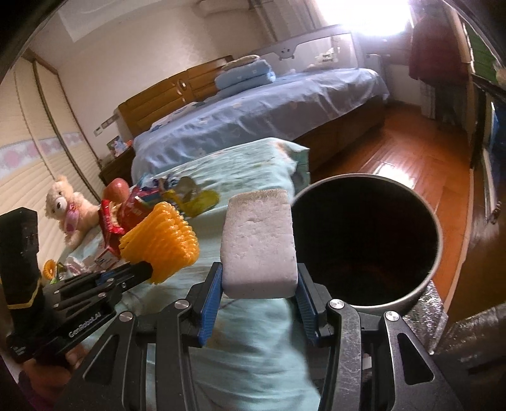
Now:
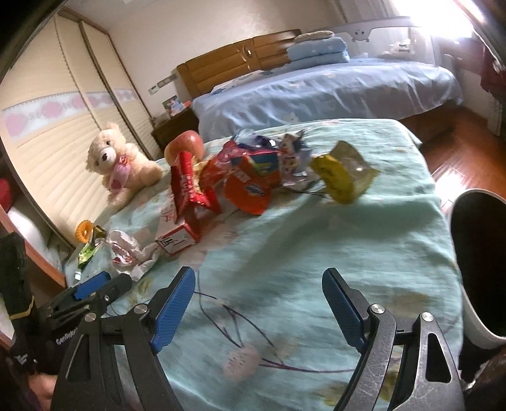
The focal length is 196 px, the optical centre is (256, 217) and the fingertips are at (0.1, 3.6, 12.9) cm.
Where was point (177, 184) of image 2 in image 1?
[102, 222]
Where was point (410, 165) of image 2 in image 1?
[257, 176]
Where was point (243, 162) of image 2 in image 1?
[136, 202]
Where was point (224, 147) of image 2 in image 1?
[133, 191]
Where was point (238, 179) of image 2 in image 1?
[134, 214]
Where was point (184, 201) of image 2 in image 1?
[107, 232]
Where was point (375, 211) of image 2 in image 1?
[207, 219]
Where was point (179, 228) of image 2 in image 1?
[106, 250]
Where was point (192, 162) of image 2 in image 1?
[110, 206]
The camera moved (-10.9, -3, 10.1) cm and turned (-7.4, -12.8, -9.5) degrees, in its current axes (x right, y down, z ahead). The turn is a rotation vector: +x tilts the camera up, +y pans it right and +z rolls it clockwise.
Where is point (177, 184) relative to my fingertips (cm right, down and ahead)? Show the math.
In image 1: (102, 222)
Lens distortion: too large to triangulate
Depth ≈ 21.4 cm
Right of the camera ≈ -9.3 cm
Down from the camera ≈ -3.8 cm
From the fingertips = (right, down, depth) − fingertips = (-9.3, -3.8, 21.4) − (0.1, 3.6, 12.9) = (-9.4, -7.4, 8.5) cm
Between the fingers? no
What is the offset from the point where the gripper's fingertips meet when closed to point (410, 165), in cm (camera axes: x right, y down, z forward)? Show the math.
In image 1: (257, 176)
Lens distortion: too large to triangulate
Depth ≈ 17.9 cm
Right of the camera ≈ 19.0 cm
Down from the camera ≈ -6.3 cm
From the fingertips = (right, down, depth) − fingertips = (19.0, -6.3, 17.9) − (0.1, 3.6, 12.9) = (18.9, -9.9, 5.0) cm
Between the fingers? no
